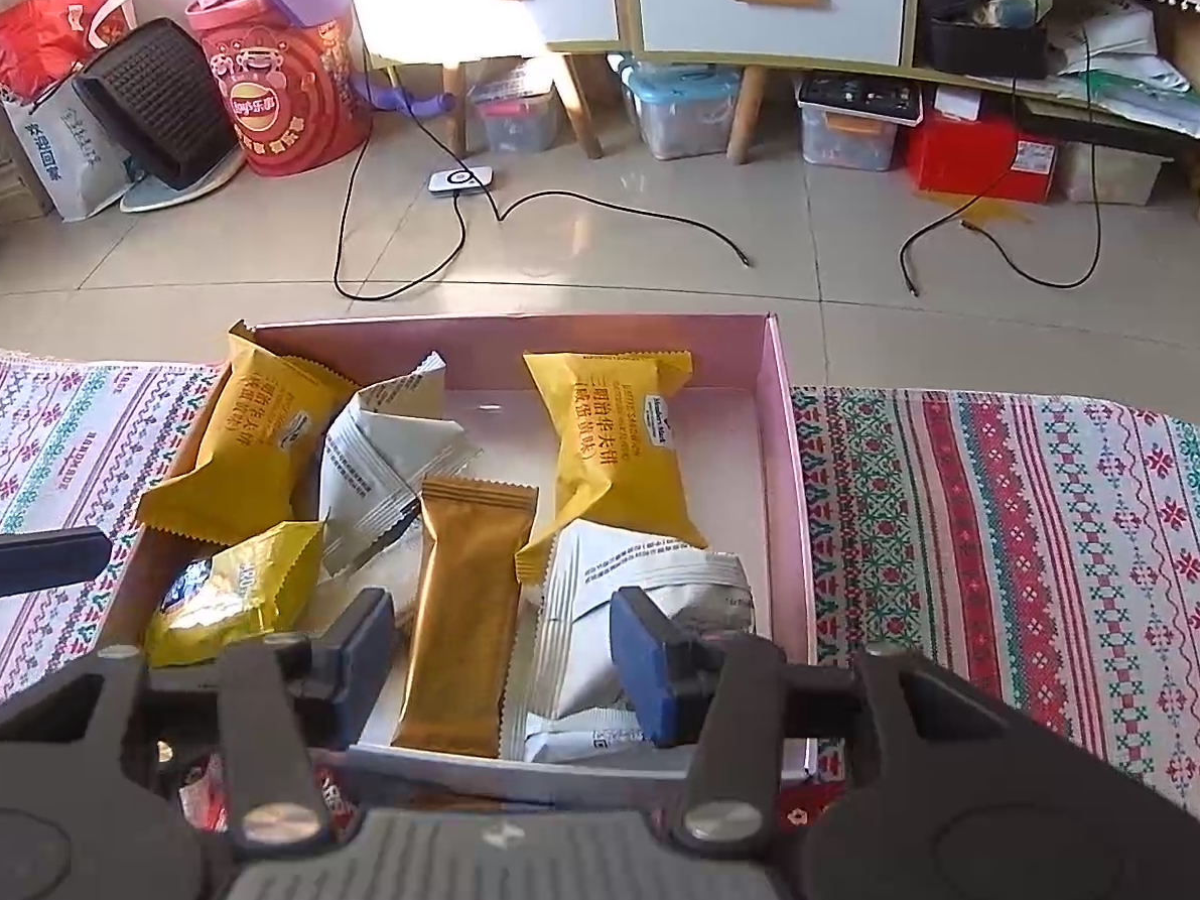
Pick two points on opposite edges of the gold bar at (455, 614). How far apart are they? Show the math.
Physical size ≈ 3.4 cm
Edge pixels: (418, 610), (517, 623)
Apparent size = √((517 - 418)² + (623 - 610)²) = 100 px
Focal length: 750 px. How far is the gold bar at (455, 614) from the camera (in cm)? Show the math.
Depth = focal length · physical size / apparent size = 750 · 3.4 / 100 = 25.5 cm
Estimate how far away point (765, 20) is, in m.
0.839
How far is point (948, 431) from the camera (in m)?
0.299
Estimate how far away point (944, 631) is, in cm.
23.9
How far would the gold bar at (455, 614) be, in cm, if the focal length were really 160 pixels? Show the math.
Depth = focal length · physical size / apparent size = 160 · 3.4 / 100 = 5.4 cm
